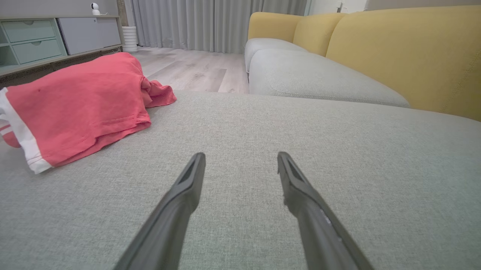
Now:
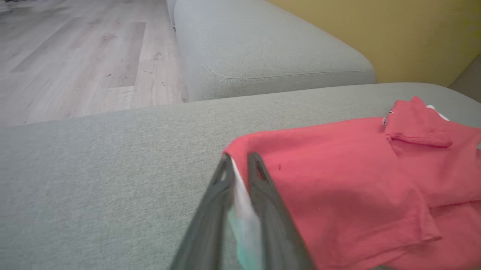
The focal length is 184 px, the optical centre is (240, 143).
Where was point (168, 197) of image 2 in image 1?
[247, 110]
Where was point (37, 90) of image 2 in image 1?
hidden
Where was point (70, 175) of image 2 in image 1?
[203, 99]
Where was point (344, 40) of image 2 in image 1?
[387, 85]
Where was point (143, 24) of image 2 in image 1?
[225, 70]
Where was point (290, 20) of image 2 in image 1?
[341, 68]
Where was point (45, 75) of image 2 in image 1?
hidden
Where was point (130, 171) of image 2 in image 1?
[230, 102]
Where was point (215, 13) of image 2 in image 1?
[282, 60]
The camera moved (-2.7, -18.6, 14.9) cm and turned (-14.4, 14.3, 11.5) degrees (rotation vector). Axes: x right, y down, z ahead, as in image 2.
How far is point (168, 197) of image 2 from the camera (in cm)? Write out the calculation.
Match in image 1: (247, 110)
Lens distortion: small
With the camera's turn undone = (247, 110) rotated by (14.4, -14.3, -11.5) degrees = (187, 61)
Parallax in y = 61 - 197 = -136 px
Pixels from centre = 61 - 143 = -82 px
Depth = (focal length × move down - pixels from centre × move ahead) / parallax = (184 × (-18.6) - (-82) × 14.9) / (-136) = (-3422.4 - (-1221.8)) / (-136) = -2200.6 / (-136) = 16.2 cm
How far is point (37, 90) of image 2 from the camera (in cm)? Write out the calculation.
Match in image 1: hidden, so can't triangulate
Depth by eye ≈ 87.6 cm
